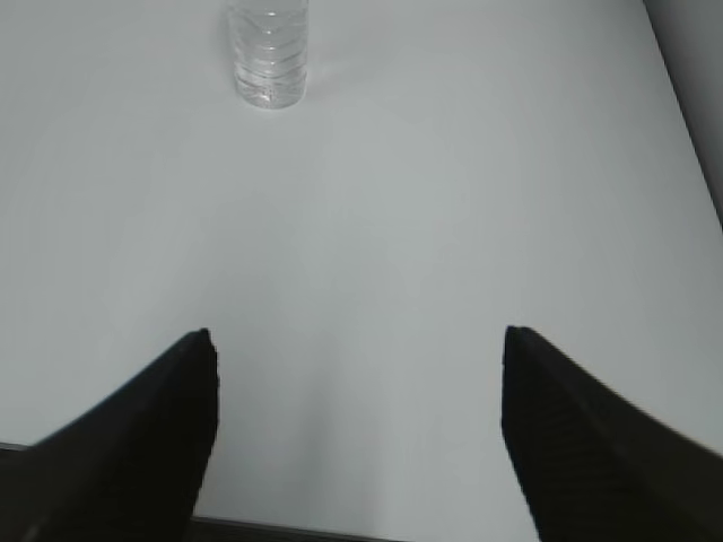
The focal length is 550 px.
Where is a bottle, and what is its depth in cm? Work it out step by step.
Location: (269, 28)
Opposite edges: (234, 54), (306, 54)
Apparent span = 306 - 234 = 72 px
Actual span ≈ 5.8 cm
Depth = focal length * actual span / apparent span = 550 * 5.8 / 72 = 44.3 cm
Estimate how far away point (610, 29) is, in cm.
60.4
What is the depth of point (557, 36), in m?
0.587
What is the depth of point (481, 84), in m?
0.530
